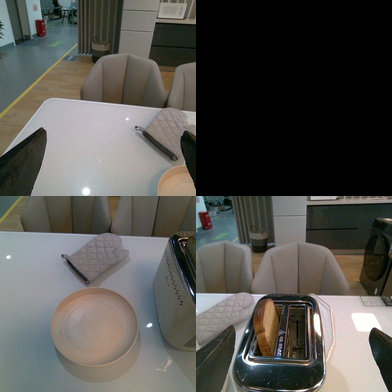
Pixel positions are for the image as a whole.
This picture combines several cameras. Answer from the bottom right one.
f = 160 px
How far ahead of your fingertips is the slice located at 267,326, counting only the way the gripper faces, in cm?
16.0
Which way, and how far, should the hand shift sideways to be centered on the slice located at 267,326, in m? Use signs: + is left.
0.049
